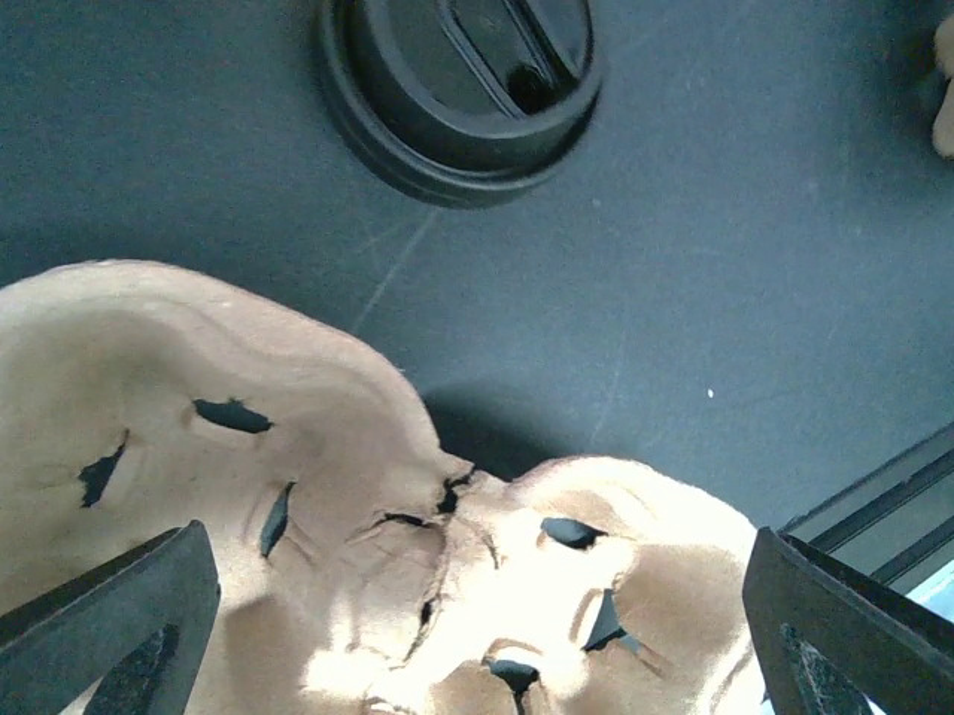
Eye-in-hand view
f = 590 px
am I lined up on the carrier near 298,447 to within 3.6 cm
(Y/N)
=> N
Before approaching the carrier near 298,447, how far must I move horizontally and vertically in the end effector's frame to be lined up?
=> Go 5.3 cm left and 2.3 cm down.
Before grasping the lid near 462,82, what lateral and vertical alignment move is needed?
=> About 0.6 cm left and 7.2 cm up.
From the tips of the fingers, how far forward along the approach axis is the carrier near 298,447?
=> About 6.8 cm.
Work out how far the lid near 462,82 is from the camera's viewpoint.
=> Roughly 15.4 cm from the viewpoint.
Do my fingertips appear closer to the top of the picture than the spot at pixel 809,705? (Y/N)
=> Y.
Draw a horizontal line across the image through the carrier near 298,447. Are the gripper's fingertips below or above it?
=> The gripper's fingertips appear below the carrier near 298,447 in the image.
